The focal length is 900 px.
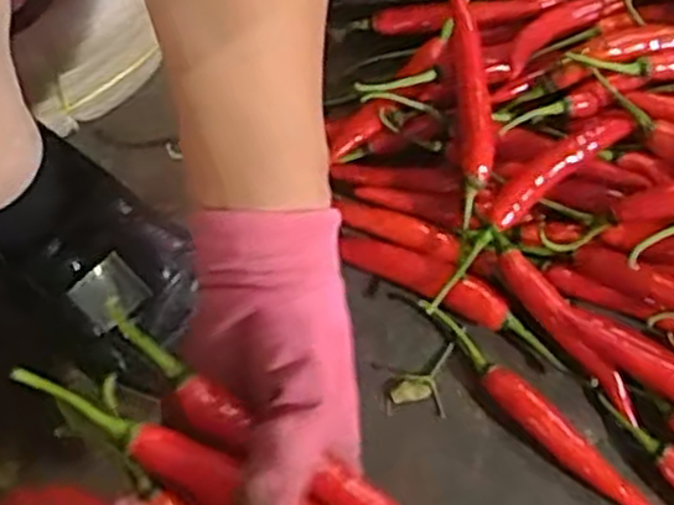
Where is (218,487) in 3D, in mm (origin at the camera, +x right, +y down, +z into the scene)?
(-44, 88, 341)

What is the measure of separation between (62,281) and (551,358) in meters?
0.273

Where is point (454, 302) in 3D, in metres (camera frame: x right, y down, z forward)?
(0.069, 0.029, 0.520)

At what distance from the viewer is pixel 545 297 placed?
49.9 cm

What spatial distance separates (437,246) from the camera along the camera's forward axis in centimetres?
52.7

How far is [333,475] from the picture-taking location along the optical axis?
0.355 meters

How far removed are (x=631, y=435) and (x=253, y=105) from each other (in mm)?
291

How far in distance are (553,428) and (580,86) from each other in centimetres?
20.1

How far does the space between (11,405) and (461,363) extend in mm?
264

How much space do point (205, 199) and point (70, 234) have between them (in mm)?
122

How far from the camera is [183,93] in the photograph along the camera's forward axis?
36.4 cm

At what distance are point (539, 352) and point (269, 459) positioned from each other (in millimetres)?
236

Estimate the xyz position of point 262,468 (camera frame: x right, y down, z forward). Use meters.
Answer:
(-0.026, 0.077, 0.326)

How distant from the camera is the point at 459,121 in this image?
1.724ft

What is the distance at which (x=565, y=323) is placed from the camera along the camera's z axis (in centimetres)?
49.4

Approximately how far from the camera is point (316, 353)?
1.149 ft

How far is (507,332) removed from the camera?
0.519m

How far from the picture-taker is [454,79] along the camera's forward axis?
0.534 metres
